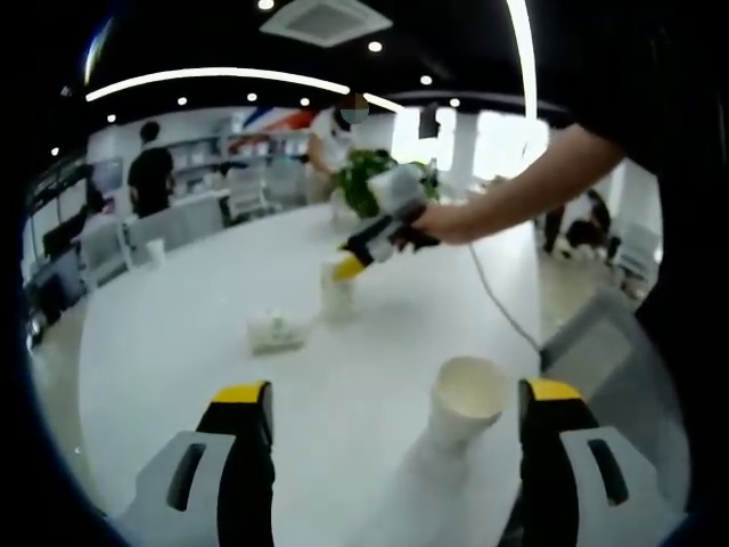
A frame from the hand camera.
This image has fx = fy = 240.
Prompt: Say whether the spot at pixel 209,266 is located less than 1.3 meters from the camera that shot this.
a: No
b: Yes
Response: b

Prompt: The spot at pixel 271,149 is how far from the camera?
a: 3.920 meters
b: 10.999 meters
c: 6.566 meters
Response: a

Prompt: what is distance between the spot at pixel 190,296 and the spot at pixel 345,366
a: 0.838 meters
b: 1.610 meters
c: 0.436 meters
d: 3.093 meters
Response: c

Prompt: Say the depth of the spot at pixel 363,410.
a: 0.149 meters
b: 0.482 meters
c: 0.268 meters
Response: c

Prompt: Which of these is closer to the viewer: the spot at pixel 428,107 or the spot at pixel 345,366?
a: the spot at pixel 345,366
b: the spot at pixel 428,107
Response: a

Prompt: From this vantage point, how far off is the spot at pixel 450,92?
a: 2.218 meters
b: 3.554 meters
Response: b

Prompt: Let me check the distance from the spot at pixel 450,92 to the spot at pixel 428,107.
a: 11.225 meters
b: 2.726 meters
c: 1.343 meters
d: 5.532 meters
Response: b

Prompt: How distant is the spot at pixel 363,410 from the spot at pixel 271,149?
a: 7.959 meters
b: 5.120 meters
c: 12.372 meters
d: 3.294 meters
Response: b

